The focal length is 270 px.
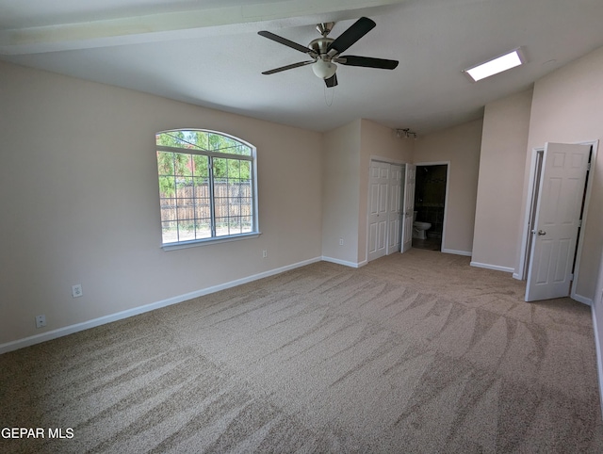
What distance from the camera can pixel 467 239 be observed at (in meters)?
5.84

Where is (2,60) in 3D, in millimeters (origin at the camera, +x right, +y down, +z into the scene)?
(-2455, -1365, 2256)

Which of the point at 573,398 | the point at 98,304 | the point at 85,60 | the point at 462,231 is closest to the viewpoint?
the point at 573,398

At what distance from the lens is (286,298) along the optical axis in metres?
3.64

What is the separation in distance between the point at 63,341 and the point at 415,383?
10.4 ft

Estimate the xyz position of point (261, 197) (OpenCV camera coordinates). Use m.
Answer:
(-0.63, -0.47, 4.34)

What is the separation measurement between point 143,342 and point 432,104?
4978mm

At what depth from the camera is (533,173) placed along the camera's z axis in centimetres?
406

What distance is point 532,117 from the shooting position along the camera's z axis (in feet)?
13.4

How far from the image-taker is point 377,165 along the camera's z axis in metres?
5.30

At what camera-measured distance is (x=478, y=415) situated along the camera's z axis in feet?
5.77

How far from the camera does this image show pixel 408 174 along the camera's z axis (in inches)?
244

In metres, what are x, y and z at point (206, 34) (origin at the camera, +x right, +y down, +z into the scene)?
(-0.67, -1.36, 1.94)

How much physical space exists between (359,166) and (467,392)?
3.63 metres

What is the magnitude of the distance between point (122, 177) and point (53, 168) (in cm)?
56

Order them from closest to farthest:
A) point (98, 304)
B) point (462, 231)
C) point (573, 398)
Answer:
point (573, 398), point (98, 304), point (462, 231)

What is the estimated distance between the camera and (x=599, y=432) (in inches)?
64.7

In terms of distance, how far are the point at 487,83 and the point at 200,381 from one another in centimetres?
490

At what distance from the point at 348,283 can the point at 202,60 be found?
3.34m

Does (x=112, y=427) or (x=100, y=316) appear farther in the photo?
(x=100, y=316)

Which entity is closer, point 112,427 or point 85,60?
point 112,427

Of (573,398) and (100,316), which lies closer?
(573,398)

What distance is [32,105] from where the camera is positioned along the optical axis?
7.94 feet
